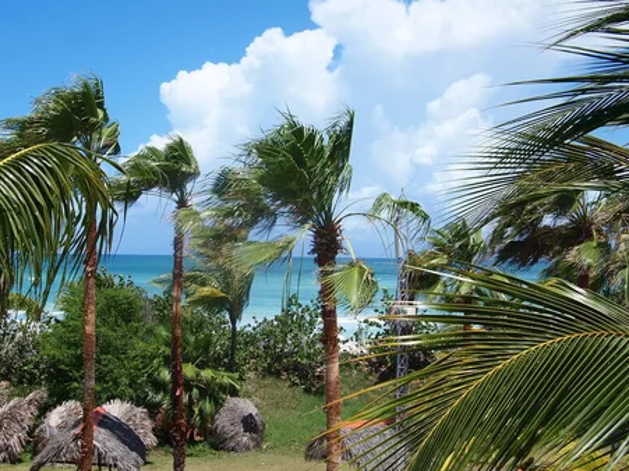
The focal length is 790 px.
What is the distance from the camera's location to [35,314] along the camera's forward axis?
3.75m

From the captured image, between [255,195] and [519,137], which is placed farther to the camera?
[255,195]

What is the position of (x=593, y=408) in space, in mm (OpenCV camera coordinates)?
(775, 482, 2213)

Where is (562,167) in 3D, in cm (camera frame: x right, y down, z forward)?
(115, -31, 370)

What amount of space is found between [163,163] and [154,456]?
325 inches

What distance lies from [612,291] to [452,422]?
1179cm

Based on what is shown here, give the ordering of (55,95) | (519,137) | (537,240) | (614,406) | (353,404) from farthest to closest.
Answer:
(353,404) → (537,240) → (55,95) → (519,137) → (614,406)

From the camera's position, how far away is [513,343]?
245cm

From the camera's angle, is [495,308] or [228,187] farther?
[228,187]

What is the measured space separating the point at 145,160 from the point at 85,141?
2.46m

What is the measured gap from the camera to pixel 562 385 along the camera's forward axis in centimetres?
228

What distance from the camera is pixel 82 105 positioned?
34.1 ft

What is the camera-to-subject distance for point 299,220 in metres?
10.8

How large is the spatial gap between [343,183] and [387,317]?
8.35m

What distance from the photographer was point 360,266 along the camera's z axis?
10045 mm

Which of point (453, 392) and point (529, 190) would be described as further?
point (529, 190)

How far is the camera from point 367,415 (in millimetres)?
2439

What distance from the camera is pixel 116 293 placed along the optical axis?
20.7 metres

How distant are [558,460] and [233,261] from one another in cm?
862

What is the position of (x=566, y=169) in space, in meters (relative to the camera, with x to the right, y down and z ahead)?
(1.17, -0.31, 3.69)

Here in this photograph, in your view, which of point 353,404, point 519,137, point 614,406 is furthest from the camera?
point 353,404

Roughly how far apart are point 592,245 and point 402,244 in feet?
11.0

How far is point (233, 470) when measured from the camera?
17.2 m
